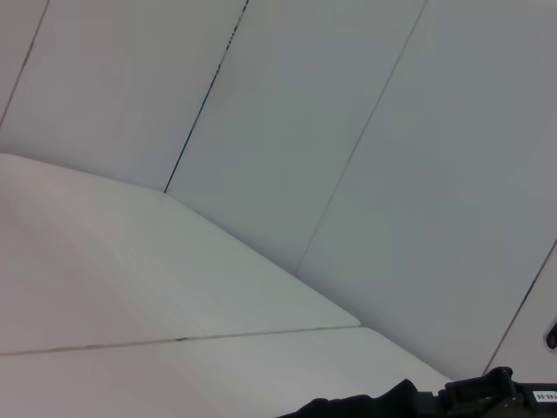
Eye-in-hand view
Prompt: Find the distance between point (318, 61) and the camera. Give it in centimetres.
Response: 105.7 centimetres.

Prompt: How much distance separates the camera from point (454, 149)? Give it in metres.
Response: 0.909 metres.

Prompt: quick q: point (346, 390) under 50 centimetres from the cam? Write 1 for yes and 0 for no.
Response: 0

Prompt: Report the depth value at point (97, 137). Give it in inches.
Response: 40.7 inches.

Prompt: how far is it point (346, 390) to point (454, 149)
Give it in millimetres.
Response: 487 millimetres.

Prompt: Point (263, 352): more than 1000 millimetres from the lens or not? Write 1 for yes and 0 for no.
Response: 0

